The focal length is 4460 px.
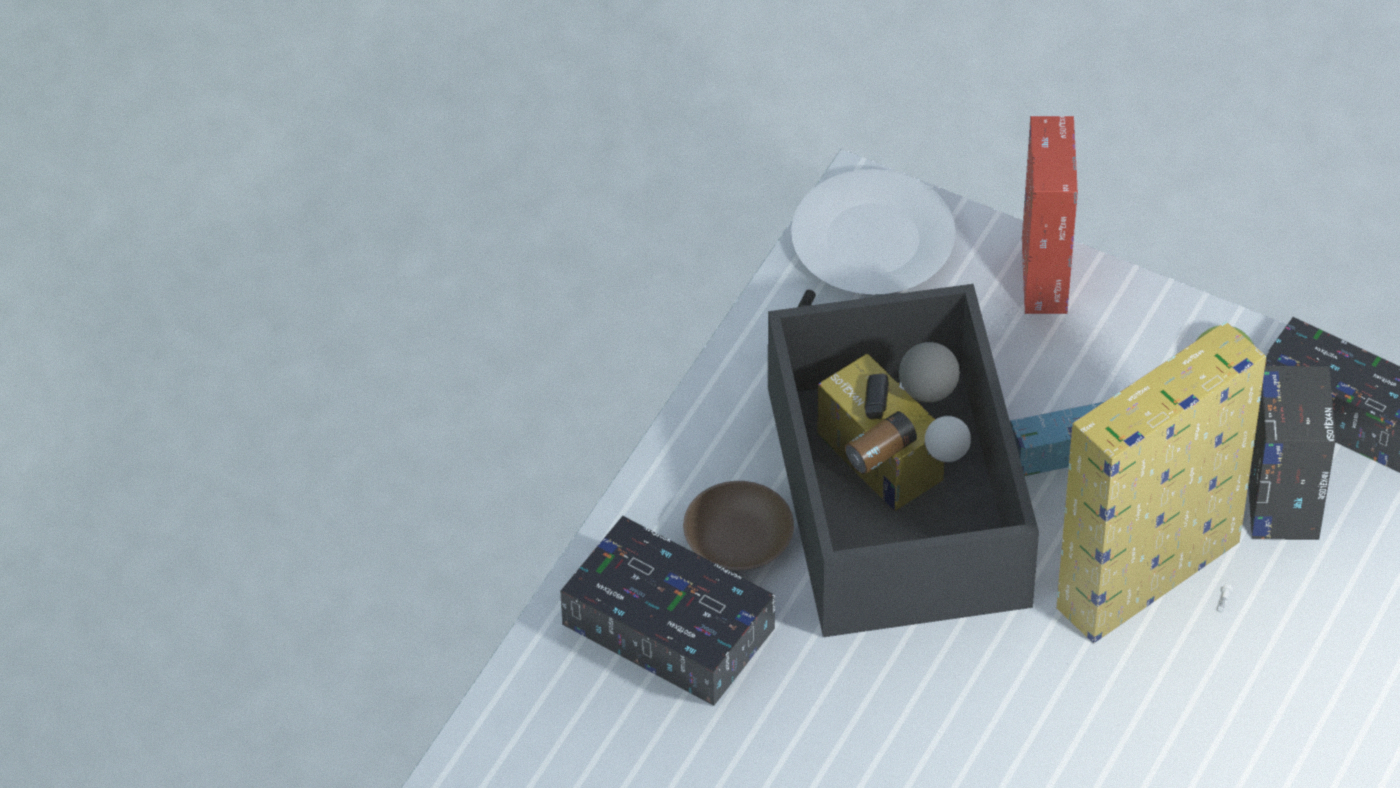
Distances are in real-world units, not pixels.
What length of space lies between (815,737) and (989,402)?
1.206 feet

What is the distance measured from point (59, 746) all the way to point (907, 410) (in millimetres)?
1158

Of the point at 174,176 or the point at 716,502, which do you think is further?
the point at 174,176

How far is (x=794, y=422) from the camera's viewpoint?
13.664 ft

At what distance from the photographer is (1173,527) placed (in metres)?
4.102

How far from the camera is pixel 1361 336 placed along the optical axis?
5191mm

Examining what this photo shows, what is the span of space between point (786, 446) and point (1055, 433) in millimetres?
257

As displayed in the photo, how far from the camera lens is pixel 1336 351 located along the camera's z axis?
4.278 metres

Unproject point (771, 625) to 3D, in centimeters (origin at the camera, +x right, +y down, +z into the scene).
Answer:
(6.7, 21.6, 415.2)

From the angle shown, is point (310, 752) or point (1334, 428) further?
point (310, 752)

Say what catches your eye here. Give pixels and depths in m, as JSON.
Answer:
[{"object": "bowl", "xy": [738, 525], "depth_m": 4.236}, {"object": "ball", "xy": [947, 439], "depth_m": 4.161}]

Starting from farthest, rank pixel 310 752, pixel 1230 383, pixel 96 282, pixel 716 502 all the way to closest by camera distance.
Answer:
1. pixel 96 282
2. pixel 310 752
3. pixel 716 502
4. pixel 1230 383

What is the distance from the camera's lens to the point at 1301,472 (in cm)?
413.9

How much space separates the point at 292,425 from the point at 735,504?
1016 mm

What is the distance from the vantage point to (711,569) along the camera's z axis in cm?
413.9

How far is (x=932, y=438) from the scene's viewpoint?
4167 mm

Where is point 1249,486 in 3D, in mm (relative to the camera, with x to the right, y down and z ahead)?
(524, 88, 4249)

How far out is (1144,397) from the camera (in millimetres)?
3970
